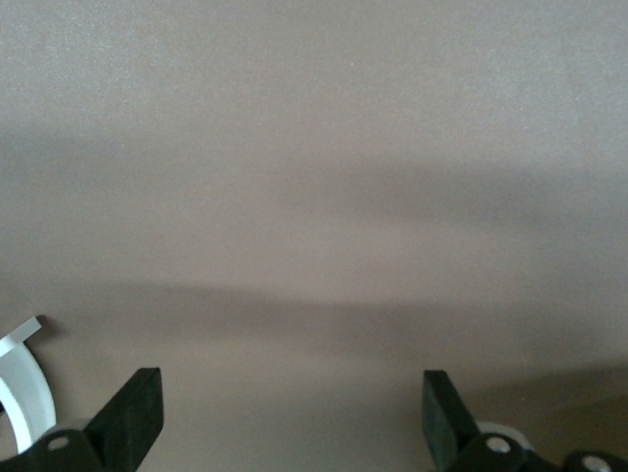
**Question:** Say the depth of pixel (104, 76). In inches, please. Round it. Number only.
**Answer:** 8

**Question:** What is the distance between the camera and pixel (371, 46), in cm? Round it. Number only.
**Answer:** 22

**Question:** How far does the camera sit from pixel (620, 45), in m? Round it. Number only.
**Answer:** 0.22

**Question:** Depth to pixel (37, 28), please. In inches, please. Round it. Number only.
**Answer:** 8

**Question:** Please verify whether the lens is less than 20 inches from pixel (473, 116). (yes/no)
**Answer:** yes

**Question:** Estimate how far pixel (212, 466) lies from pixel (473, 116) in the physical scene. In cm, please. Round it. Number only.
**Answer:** 26

